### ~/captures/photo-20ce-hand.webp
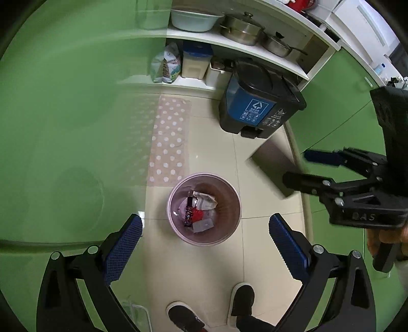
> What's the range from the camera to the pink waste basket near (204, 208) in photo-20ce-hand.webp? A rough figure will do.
approx. 598 mm
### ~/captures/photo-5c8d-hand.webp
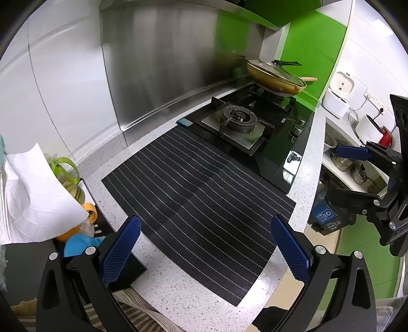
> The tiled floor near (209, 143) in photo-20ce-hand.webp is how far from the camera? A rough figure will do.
approx. 859 mm
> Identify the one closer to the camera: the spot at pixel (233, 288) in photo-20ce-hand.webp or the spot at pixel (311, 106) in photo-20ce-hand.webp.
the spot at pixel (233, 288) in photo-20ce-hand.webp
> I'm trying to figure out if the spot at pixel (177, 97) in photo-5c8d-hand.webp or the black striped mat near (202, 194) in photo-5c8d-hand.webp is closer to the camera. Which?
the black striped mat near (202, 194) in photo-5c8d-hand.webp
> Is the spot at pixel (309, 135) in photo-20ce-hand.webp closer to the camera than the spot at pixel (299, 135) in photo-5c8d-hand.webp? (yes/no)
no
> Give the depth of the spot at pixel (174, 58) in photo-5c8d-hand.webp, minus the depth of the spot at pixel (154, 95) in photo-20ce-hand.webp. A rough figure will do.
-257 mm
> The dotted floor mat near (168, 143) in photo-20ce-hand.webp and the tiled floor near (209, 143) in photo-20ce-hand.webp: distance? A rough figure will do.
approx. 224 mm
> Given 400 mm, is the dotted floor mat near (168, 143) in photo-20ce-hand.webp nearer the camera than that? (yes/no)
no
